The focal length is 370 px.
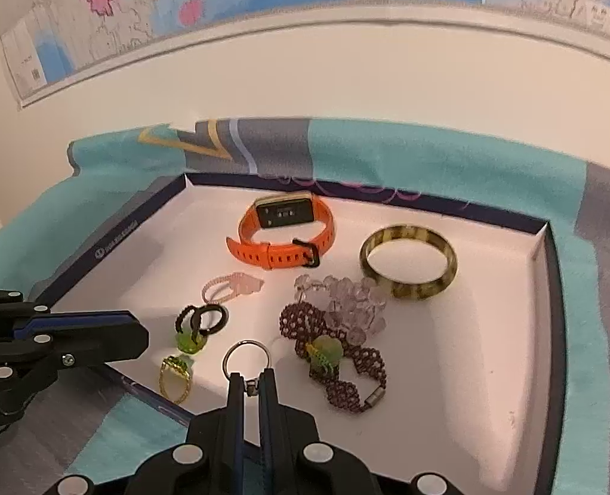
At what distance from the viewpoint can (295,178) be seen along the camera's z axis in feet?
0.901

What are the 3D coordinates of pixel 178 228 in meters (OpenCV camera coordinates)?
(-0.106, -0.017, 0.295)

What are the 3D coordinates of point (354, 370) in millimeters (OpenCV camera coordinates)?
(25, 59, 170)

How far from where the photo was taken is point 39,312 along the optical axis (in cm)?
13.3

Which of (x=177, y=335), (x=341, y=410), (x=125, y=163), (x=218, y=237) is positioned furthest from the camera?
(x=125, y=163)

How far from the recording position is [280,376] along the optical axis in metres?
0.173

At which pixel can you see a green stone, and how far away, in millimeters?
[177, 375], 178 millimeters

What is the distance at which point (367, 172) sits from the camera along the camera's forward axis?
0.331 metres

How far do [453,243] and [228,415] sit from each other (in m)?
0.194

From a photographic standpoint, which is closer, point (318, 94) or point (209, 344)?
point (209, 344)

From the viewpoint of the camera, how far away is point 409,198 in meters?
0.241

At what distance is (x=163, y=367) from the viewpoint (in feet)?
0.588

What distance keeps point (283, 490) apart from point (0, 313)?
14.7cm

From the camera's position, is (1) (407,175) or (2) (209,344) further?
(1) (407,175)

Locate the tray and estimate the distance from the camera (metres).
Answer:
(550, 356), 0.142 metres

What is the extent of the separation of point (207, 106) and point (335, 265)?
0.267 metres

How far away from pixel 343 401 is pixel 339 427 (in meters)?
0.013

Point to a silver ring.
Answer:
[246, 356]

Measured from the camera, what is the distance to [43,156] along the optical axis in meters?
0.616

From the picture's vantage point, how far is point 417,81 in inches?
11.14
